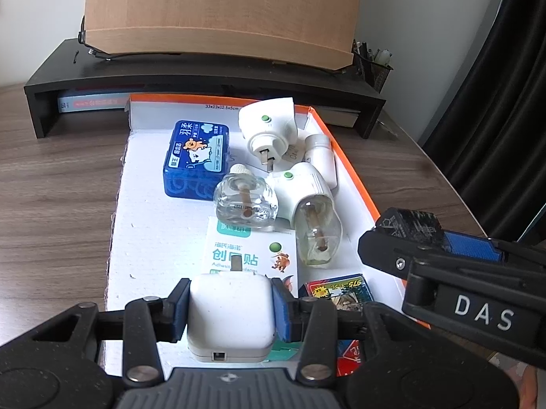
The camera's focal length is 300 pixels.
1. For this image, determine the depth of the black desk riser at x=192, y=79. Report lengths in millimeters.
Approx. 308mm.
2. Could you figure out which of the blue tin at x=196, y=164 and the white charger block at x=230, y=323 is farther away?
The blue tin.
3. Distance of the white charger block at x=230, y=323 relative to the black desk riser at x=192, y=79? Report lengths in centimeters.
Approx. 28.0cm.
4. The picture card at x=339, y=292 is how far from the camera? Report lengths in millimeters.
Approx. 212mm.
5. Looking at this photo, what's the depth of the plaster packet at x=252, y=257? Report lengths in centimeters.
Approx. 20.6cm.
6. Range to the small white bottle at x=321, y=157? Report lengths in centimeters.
Approx. 29.1cm.
